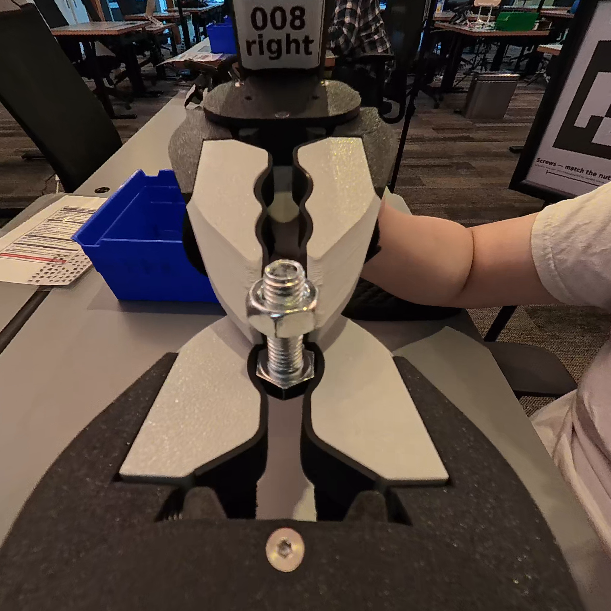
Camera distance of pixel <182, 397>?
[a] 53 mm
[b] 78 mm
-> [b] 78 mm
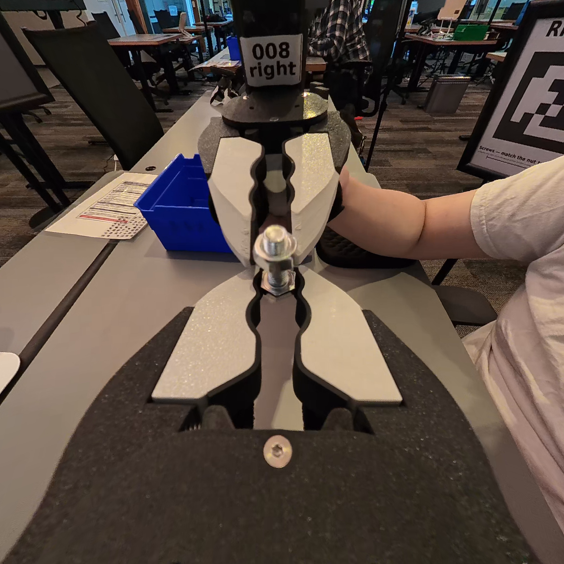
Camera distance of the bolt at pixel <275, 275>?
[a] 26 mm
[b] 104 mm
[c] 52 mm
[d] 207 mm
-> [b] 104 mm
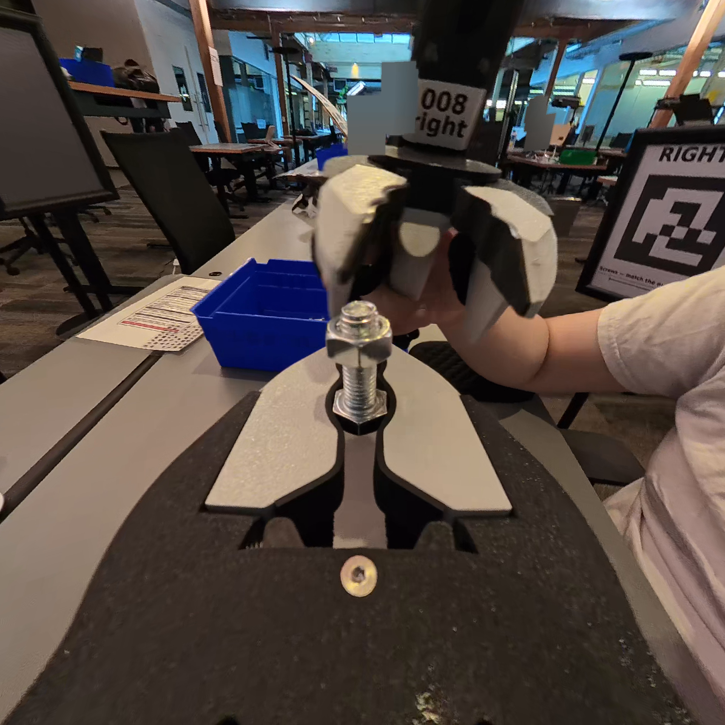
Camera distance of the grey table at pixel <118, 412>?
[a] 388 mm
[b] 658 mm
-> [a] 388 mm
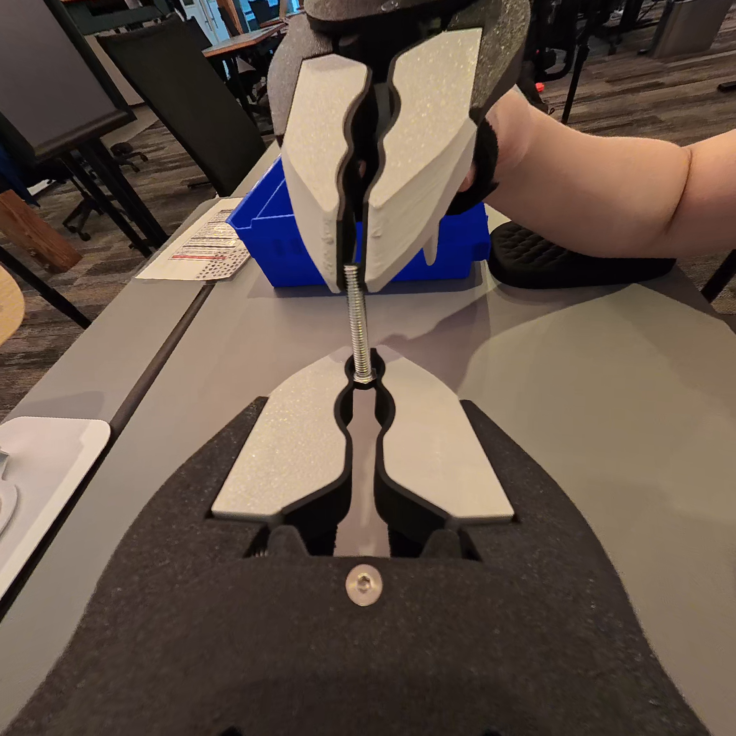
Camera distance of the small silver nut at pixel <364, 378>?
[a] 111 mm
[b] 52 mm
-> [a] 111 mm
